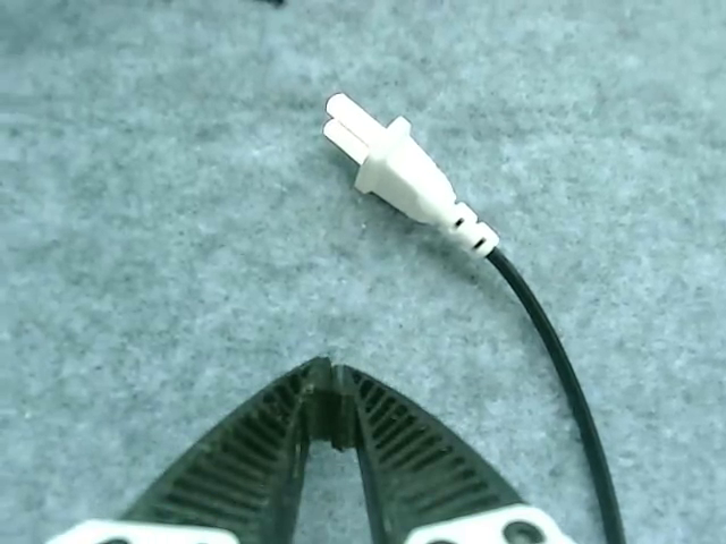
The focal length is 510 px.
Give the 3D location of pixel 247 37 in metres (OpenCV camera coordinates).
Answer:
(-0.036, -0.065, 0.143)

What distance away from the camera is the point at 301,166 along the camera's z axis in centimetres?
13.8

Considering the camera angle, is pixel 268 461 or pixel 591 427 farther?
pixel 591 427

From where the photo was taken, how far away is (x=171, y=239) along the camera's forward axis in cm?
13.2

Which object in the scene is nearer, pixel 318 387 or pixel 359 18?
pixel 318 387

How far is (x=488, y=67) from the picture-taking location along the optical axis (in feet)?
0.49

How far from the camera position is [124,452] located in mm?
123

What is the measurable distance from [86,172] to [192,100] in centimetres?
3.3

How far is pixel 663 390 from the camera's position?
136 mm

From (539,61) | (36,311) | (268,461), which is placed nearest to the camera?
(268,461)

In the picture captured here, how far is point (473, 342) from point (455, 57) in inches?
3.22

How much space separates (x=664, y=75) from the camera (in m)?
0.15

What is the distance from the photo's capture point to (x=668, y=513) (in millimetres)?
132

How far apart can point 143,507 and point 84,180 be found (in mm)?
91

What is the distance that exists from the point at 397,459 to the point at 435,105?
98 millimetres

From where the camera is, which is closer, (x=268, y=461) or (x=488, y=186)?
(x=268, y=461)

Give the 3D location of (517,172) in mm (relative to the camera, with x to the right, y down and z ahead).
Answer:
(40, -28, 143)

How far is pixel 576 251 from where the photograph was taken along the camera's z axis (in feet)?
0.46

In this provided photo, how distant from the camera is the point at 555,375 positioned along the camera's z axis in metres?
0.14

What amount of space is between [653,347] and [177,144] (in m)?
0.14

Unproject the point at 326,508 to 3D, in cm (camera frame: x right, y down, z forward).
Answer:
(-1.2, 5.7, 12.5)

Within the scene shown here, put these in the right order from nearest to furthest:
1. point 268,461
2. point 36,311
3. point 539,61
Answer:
point 268,461, point 36,311, point 539,61

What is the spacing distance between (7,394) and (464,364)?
0.369ft
